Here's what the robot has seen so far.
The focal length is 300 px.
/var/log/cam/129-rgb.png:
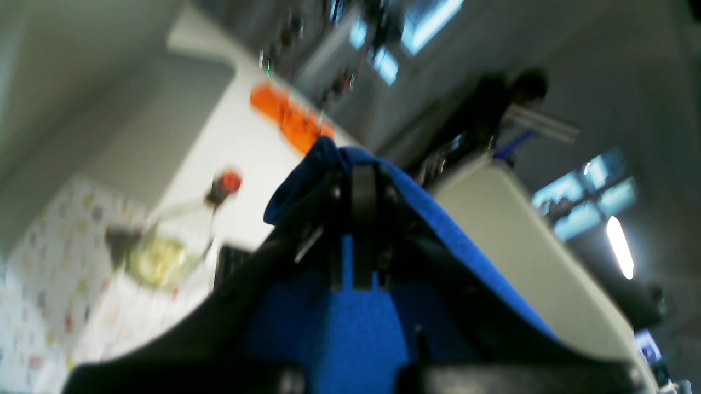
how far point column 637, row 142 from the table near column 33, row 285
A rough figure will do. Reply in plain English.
Straight line: 340 centimeters.
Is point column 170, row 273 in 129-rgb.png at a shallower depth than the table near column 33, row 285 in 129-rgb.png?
No.
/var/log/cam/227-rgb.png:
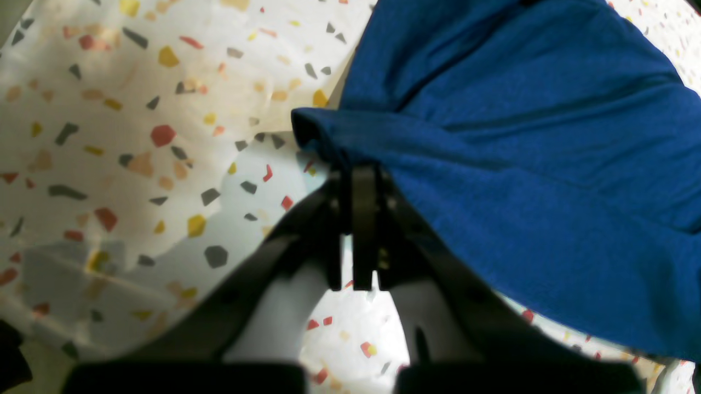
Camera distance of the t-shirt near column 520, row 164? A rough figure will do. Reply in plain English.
24 centimeters from the camera.
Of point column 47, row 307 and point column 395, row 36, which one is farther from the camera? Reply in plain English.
Point column 395, row 36 is further away.
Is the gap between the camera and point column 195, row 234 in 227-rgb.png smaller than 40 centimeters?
Yes.
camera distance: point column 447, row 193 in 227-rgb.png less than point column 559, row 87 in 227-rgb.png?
Yes.
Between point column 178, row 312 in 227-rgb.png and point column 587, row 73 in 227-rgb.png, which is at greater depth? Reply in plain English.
The farther one is point column 587, row 73 in 227-rgb.png.
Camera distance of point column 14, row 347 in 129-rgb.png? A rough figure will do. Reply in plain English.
I'd estimate 31 centimeters.
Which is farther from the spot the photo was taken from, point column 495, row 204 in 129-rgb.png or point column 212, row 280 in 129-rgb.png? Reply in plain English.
point column 495, row 204 in 129-rgb.png
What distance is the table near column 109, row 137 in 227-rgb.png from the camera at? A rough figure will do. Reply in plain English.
The depth is 18 centimeters.
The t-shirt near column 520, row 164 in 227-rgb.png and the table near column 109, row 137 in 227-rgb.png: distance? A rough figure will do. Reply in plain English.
29 centimeters
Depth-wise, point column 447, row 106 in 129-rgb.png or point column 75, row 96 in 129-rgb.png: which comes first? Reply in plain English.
It looks like point column 75, row 96 in 129-rgb.png is nearer.
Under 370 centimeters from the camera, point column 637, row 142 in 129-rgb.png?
Yes.
